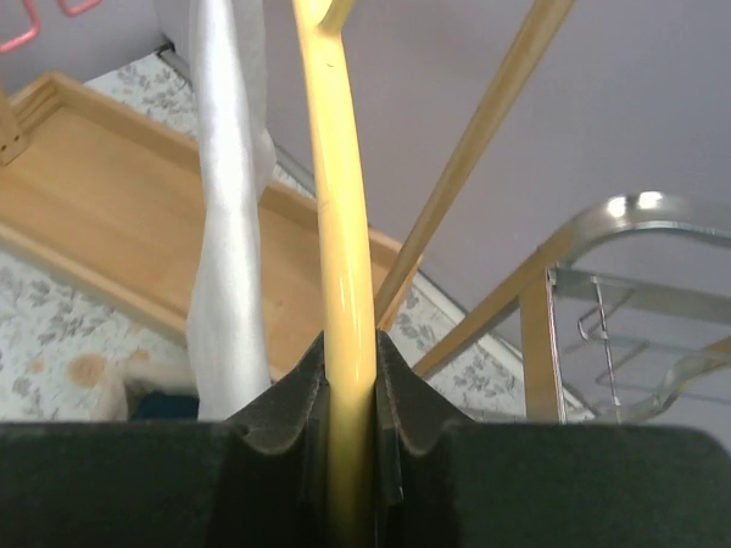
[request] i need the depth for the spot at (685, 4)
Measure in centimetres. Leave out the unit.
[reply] 33.8
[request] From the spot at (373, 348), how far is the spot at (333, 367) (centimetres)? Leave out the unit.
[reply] 1.0
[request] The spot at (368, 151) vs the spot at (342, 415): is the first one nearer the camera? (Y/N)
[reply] N.
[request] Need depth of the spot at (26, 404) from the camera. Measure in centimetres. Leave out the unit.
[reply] 49.2
